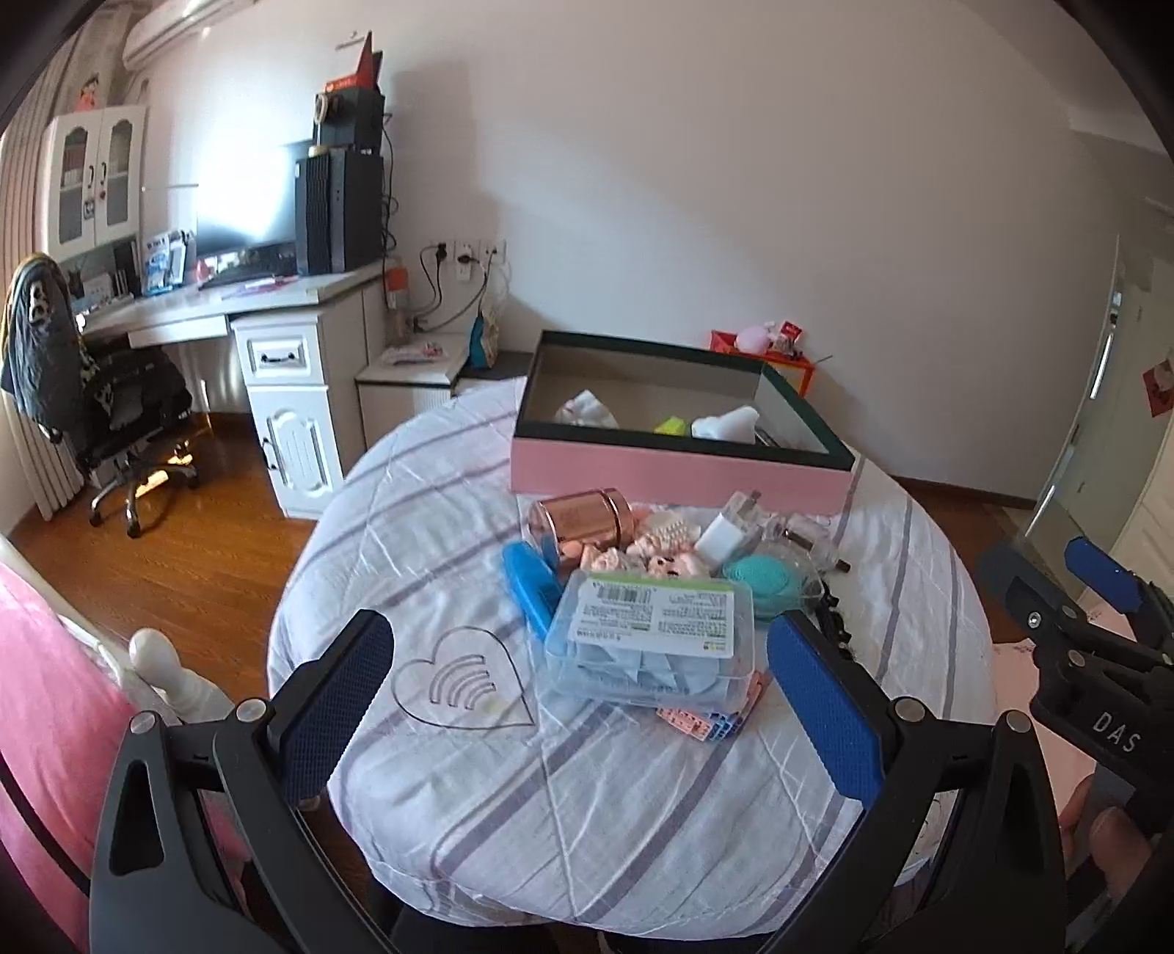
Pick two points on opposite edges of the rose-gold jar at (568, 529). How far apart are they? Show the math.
Real span ≈ 6.1 cm
Endpoints: (535, 545), (627, 503)
Apparent span = sqrt((627 - 535)^2 + (545 - 503)^2) = 101 px
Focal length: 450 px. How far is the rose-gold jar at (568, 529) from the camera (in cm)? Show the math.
Depth = focal length * real span / apparent span = 450 * 6.1 / 101 = 27.2 cm
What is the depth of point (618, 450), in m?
0.32
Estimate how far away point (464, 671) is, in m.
0.21
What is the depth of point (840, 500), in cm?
34.5
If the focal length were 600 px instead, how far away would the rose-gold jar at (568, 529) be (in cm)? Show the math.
Depth = focal length * real span / apparent span = 600 * 6.1 / 101 = 36.2 cm
